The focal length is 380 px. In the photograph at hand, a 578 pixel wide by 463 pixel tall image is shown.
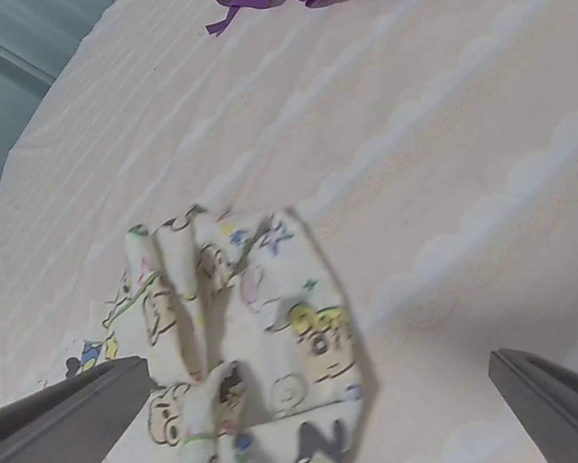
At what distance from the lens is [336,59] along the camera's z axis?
0.253m

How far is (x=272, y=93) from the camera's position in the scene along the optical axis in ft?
0.945

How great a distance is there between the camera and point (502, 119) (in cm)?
16.5

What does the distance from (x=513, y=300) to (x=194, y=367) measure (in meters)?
0.187

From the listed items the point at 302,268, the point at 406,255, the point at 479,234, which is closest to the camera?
the point at 479,234

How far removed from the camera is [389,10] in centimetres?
23.5

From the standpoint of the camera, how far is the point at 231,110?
31.6 cm

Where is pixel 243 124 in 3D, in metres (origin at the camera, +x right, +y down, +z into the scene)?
(-0.038, -0.087, 0.299)

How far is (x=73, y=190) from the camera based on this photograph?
538 mm

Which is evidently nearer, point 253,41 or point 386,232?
point 386,232

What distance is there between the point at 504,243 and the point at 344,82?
0.152m

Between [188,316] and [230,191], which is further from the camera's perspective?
[230,191]

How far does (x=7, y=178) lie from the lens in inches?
42.99

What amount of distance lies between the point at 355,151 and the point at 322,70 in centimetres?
8.2

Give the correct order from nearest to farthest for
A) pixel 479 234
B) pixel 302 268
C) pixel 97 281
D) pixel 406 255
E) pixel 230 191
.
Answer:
pixel 479 234, pixel 406 255, pixel 302 268, pixel 230 191, pixel 97 281

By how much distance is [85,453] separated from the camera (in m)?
0.072

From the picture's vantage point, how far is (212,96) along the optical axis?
345mm

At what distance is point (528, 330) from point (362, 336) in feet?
0.252

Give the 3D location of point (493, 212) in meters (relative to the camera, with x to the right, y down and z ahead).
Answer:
(0.093, -0.007, 0.157)

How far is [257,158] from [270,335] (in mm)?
128

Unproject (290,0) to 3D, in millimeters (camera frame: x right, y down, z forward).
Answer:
(0, -221, 320)

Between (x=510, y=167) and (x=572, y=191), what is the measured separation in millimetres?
31

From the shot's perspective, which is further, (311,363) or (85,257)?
(85,257)
